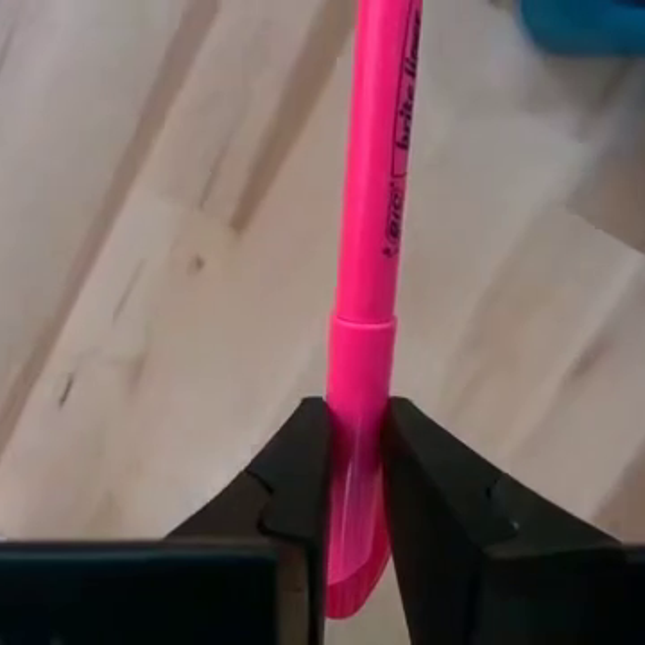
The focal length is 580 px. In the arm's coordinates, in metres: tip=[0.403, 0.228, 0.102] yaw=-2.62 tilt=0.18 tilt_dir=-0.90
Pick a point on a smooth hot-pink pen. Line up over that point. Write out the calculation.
Smooth hot-pink pen: pixel (371, 215)
Spot straight below the gripper: (366, 429)
Offset right in the image ≈ 0.000 m
Offset up in the image ≈ 0.039 m
Image right, in the arm's axes = (cos(yaw), sin(yaw)) = (cos(-2.62), sin(-2.62)) = (-0.867, -0.498)
Image up, in the arm's axes = (-sin(yaw), cos(yaw)) = (0.498, -0.867)
Move = offset right · image right + offset up · image up = 0.000 · (-0.867, -0.498) + 0.039 · (0.498, -0.867) = (0.019, -0.034) m
New position = tip + move = (0.403, 0.228) + (0.019, -0.034) = (0.422, 0.194) m
Length of the move = √(0.019² + (-0.034)²) = 0.039 m
Lined up to begin with (within 0.02 m)? 0.039 ≥ 0.02, so no
